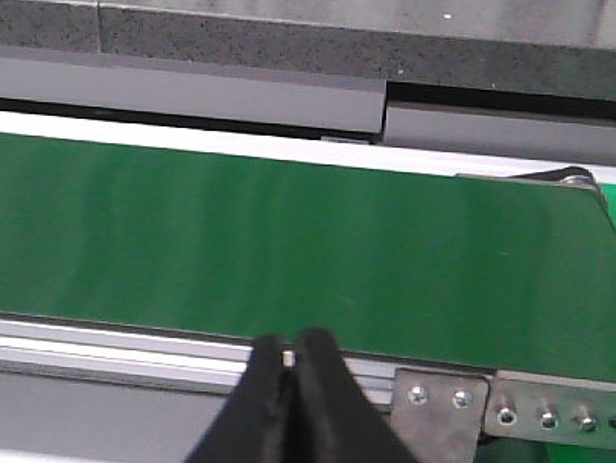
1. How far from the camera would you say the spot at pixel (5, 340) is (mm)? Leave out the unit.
292
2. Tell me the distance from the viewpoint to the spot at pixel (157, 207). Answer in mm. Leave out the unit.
357
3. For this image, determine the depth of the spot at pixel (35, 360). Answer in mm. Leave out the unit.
290
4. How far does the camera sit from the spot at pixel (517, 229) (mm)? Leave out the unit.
365
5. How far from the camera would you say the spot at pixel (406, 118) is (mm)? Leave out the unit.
592
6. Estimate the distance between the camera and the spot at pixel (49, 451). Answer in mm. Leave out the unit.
322
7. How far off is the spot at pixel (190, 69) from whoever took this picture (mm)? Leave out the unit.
578
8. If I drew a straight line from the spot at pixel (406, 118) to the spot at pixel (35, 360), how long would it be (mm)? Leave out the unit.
379
